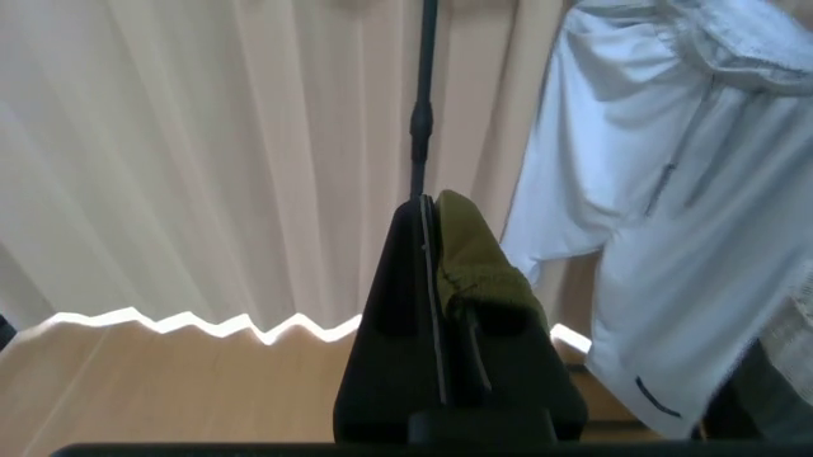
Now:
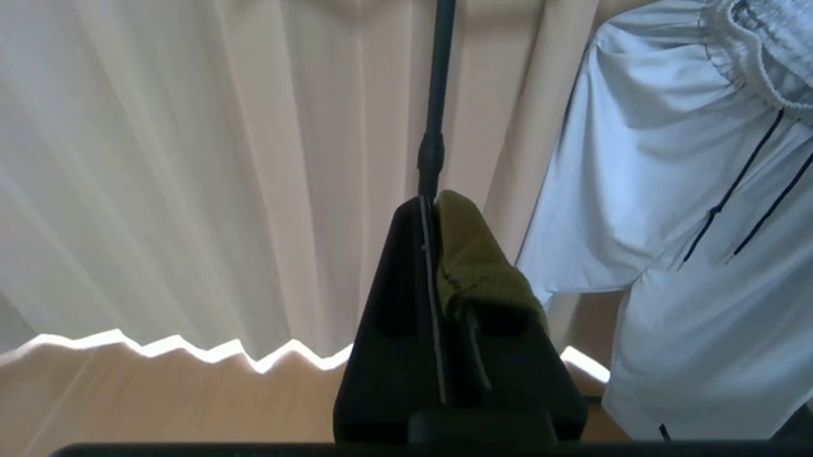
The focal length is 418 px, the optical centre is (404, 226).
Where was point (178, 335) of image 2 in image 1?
[189, 312]
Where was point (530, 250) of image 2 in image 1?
[515, 220]
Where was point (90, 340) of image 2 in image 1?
[106, 318]
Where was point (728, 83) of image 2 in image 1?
[673, 55]
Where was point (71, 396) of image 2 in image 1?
[90, 369]
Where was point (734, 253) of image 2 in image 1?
[688, 204]
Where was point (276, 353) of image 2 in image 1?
[282, 326]
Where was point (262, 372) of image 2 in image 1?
[269, 344]
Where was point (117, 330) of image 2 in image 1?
[131, 308]
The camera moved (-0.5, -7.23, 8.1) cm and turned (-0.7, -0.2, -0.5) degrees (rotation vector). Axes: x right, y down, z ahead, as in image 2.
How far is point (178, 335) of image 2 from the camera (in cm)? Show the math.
Same point in image 1: (189, 312)
Lens distortion: small
Corrected for the turn = (189, 312) rotated by (0.7, 0.2, 0.5) degrees = (191, 305)
Disparity in y = 305 - 335 = -30 px
Pixels from centre = 305 - 226 = 79 px
Depth = (focal length × move down - pixels from centre × move ahead) / disparity = (418 × (-7.23) - 79 × 8.1) / (-30) = (-3022.14 - 639.9) / (-30) = -3662.04 / (-30) = 122.1 cm
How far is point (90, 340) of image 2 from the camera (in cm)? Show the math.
Same point in image 1: (106, 318)
Lens distortion: small
Corrected for the turn = (106, 318) rotated by (0.7, 0.2, 0.5) degrees = (108, 310)
Disparity in y = 310 - 340 = -30 px
Pixels from centre = 310 - 226 = 84 px
Depth = (focal length × move down - pixels from centre × move ahead) / disparity = (418 × (-7.23) - 84 × 8.1) / (-30) = (-3022.14 - 680.4) / (-30) = -3702.54 / (-30) = 123.4 cm
